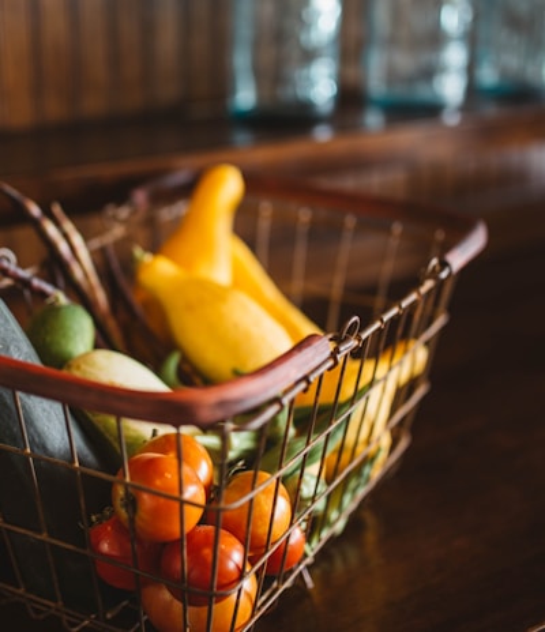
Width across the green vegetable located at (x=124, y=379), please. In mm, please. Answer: about 66 mm
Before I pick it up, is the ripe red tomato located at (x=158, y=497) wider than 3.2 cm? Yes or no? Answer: yes
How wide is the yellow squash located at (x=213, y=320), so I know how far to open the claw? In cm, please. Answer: about 7.4 cm
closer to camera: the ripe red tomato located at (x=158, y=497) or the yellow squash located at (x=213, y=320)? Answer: the ripe red tomato
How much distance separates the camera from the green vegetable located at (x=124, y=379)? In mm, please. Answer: about 1063 mm
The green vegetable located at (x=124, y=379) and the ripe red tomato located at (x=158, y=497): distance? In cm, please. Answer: about 17.9 cm
